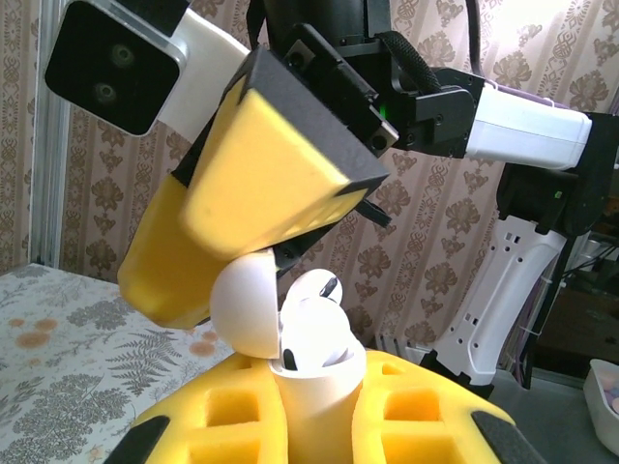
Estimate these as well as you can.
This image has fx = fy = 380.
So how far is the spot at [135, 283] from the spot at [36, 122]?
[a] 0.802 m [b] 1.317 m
a
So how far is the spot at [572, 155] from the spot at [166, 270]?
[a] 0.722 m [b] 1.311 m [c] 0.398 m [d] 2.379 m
c
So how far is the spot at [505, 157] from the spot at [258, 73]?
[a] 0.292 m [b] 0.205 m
a
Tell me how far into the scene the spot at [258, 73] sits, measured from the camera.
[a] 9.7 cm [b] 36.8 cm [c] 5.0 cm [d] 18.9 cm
a
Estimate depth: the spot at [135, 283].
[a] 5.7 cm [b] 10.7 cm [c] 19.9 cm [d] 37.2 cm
b
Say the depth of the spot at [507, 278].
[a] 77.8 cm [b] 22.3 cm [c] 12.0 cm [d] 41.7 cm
d
